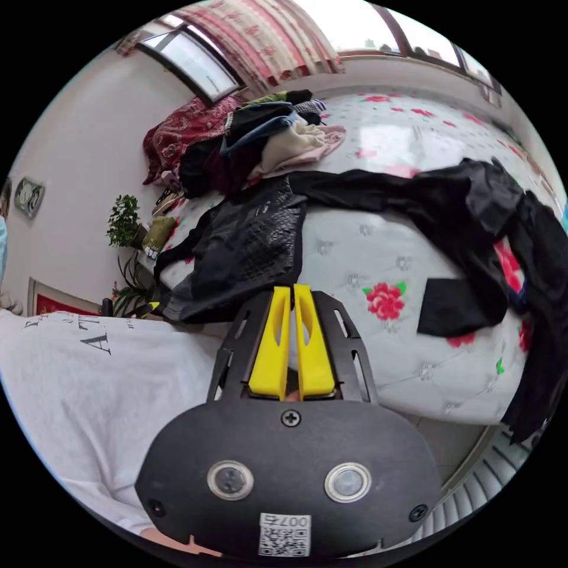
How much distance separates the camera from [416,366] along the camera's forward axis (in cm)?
28.8

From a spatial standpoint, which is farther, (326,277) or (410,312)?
(326,277)

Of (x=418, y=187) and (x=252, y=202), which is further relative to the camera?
(x=252, y=202)

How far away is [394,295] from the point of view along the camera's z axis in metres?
0.36

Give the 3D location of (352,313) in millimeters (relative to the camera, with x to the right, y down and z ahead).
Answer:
(164, 57, 392)

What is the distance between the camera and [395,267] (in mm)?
380

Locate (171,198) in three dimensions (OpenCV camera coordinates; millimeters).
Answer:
(-1153, -914, 1273)

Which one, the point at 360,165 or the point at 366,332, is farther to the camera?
the point at 360,165

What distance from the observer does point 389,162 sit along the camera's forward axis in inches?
19.42

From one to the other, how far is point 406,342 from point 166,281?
3.813 feet

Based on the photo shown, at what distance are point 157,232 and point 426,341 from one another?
160.3 cm

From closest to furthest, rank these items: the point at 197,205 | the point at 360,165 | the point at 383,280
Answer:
the point at 383,280
the point at 360,165
the point at 197,205

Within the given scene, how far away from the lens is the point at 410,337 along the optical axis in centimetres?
31.6

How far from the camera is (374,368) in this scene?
32.7 centimetres

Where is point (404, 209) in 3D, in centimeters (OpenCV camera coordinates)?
(34.9, -24.1, 38.7)

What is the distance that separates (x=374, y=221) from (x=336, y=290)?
251mm

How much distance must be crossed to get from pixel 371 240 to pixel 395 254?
0.08m

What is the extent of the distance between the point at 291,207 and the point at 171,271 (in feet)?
2.67

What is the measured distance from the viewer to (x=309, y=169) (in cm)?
64.4

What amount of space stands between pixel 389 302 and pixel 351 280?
11.4cm

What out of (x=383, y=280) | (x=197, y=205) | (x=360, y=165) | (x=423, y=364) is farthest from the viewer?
(x=197, y=205)

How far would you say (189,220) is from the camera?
99.7 centimetres

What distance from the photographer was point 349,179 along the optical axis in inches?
19.17
